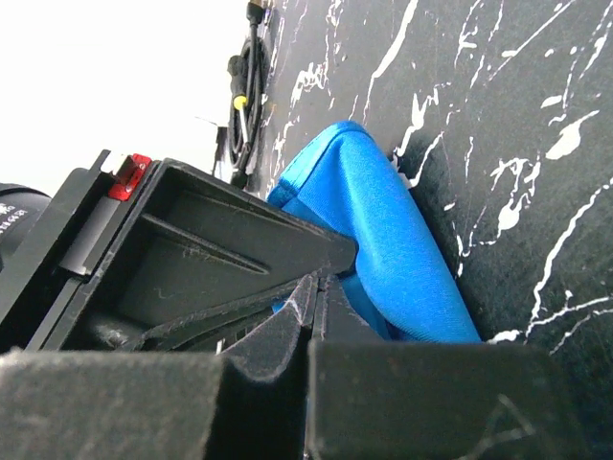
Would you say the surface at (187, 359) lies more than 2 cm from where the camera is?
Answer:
Yes.
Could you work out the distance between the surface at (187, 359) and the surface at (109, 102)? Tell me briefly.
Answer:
Close to 58.2 cm.
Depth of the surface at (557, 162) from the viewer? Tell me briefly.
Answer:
Estimated at 8.8 cm.
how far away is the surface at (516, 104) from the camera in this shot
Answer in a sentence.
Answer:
I'd estimate 10.1 cm.
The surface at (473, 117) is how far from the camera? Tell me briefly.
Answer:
Somewhere near 11.5 cm.
